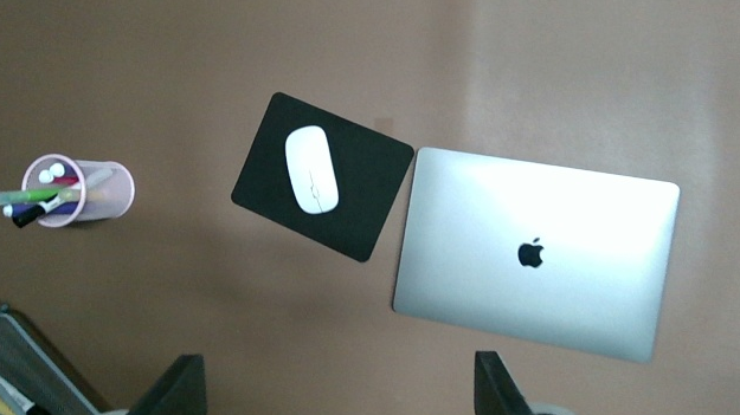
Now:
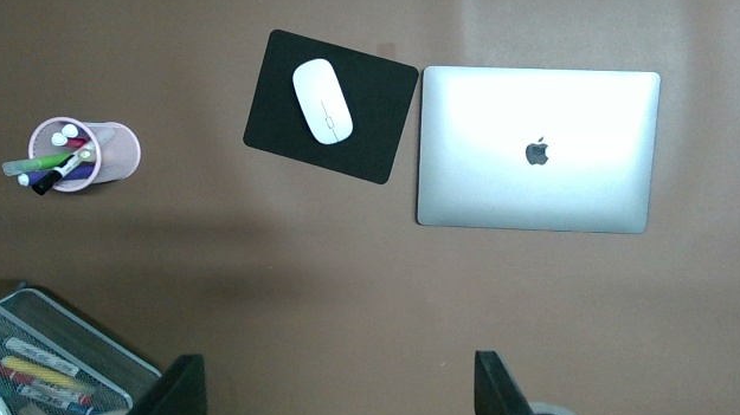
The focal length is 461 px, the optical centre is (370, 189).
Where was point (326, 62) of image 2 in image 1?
[320, 130]
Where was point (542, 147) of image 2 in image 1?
[537, 248]
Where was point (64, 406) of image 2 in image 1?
out of view
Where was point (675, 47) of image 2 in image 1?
[700, 159]
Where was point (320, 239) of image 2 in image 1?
[291, 310]
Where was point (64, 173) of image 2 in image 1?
[48, 208]
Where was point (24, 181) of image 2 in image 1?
[8, 212]
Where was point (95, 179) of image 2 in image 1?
[78, 217]
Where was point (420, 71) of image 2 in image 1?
[416, 151]
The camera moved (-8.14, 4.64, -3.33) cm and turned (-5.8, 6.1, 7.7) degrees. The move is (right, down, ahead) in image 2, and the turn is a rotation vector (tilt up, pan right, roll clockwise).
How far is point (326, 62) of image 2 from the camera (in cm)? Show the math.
Match in image 1: (320, 130)
Lens distortion: small
With the camera's turn undone = (320, 130) rotated by (5.8, -6.1, -7.7) degrees = (257, 91)
Shift in x = 257 - 326 = -69 px
Pixels from centre = 257 - 370 = -113 px
Depth = (focal length * move right - pixels from centre * move ahead) / shift = (461 * (-8.14) - (-113) * (-3.33)) / (-69) = (-3752.54 - 376.29) / (-69) = -4128.83 / (-69) = 59.8 cm
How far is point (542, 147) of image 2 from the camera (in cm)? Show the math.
Match in image 1: (537, 248)
Lens distortion: small
With the camera's turn undone = (537, 248) rotated by (5.8, -6.1, -7.7) degrees = (486, 181)
Shift in x = 486 - 542 = -56 px
Pixels from centre = 486 - 370 = 116 px
Depth = (focal length * move right - pixels from centre * move ahead) / shift = (461 * (-8.14) - 116 * (-3.33)) / (-56) = (-3752.54 - (-386.28)) / (-56) = -3366.26 / (-56) = 60.1 cm
